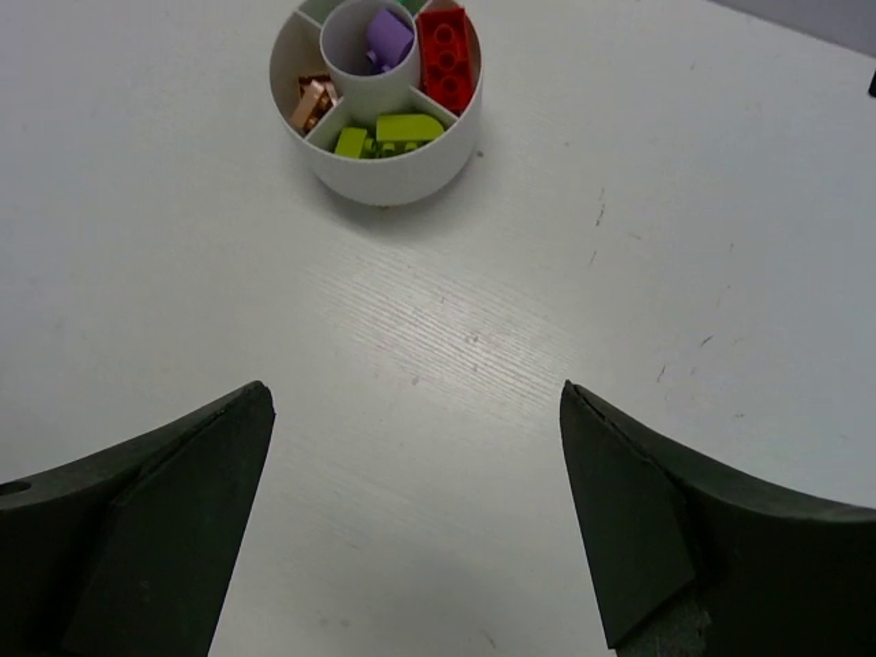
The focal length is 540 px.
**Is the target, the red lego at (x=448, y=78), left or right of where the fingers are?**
Right

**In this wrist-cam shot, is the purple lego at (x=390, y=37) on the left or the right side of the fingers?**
Left

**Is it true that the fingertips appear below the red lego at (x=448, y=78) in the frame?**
Yep

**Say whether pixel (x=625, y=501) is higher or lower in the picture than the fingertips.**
Lower

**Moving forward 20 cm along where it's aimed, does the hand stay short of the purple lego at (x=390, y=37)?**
Yep

